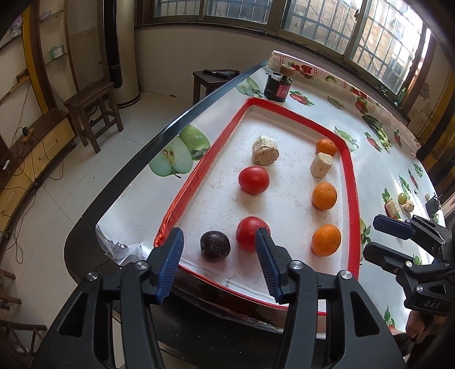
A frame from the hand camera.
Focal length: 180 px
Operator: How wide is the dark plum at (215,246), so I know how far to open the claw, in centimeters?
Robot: 2.5 cm
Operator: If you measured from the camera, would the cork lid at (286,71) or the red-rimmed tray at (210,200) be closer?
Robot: The red-rimmed tray
